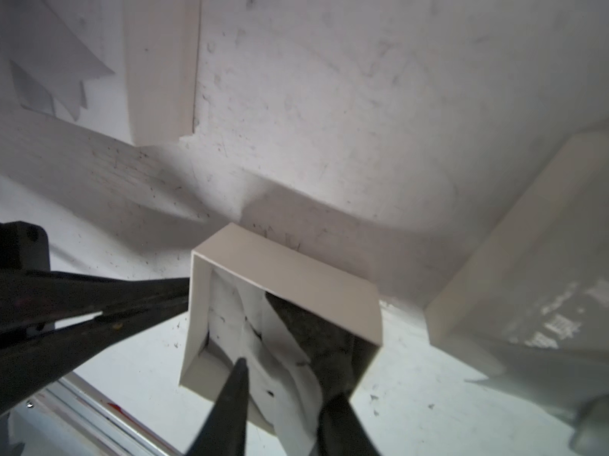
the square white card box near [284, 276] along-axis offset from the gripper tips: 14mm.
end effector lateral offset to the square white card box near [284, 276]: Right 1mm.
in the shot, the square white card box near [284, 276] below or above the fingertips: Above.
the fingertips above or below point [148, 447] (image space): Above.
